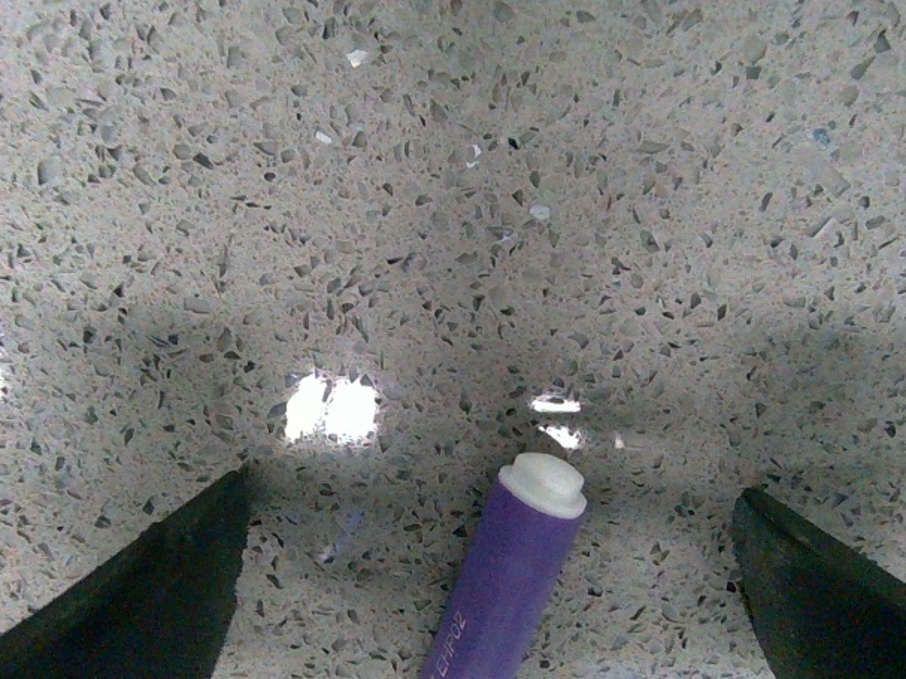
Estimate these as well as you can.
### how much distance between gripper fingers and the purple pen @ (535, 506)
roughly 1.0cm

